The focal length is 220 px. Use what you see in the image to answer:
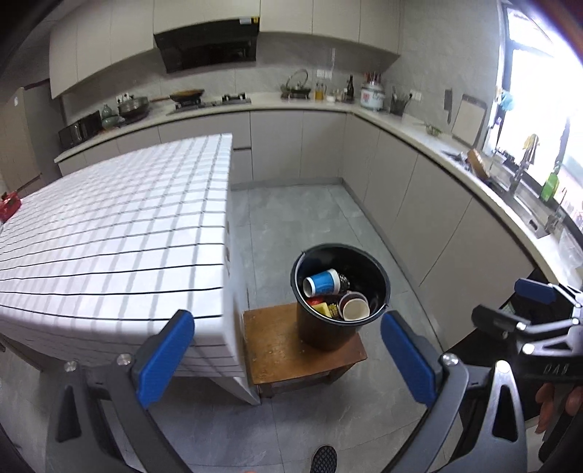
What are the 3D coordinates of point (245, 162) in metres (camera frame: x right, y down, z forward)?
(-0.336, -0.751, 1.801)

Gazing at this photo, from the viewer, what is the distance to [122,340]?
0.20 m

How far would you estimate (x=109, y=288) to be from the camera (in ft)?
0.75

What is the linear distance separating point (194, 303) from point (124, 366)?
17.2 centimetres

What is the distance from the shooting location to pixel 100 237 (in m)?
0.30

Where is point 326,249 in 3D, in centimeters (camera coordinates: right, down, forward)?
(10.9, -0.1, 56.8)

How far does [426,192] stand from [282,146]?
1.21m

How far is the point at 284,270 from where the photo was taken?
1378 mm

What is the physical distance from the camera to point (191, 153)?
0.55 m

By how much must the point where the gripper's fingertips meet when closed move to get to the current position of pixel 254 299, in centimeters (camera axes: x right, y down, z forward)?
(-16.9, 24.8, 110.2)

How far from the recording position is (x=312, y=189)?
204.3cm

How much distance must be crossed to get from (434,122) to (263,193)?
1648mm

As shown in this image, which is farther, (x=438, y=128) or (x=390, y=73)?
(x=390, y=73)

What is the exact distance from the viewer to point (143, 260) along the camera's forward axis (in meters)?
0.27

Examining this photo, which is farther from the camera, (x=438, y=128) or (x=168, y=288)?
(x=438, y=128)

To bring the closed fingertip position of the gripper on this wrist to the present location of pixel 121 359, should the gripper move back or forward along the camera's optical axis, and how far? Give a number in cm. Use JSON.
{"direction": "back", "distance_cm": 6.6}

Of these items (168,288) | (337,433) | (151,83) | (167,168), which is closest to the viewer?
(168,288)

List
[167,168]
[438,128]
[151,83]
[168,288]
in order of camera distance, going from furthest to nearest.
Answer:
[151,83]
[438,128]
[167,168]
[168,288]

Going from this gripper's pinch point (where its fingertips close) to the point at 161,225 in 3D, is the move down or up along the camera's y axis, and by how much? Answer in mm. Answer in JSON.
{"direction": "up", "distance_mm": 75}

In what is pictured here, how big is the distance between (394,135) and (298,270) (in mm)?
1181

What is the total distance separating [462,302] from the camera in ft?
2.70

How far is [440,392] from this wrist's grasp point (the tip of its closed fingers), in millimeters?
98

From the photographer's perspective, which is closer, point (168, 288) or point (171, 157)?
point (168, 288)

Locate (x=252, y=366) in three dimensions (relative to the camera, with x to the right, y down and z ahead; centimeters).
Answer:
(-9.1, 33.6, 57.2)

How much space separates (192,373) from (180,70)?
7.698 feet

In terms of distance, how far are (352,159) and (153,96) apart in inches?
79.98

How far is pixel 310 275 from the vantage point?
0.61 metres
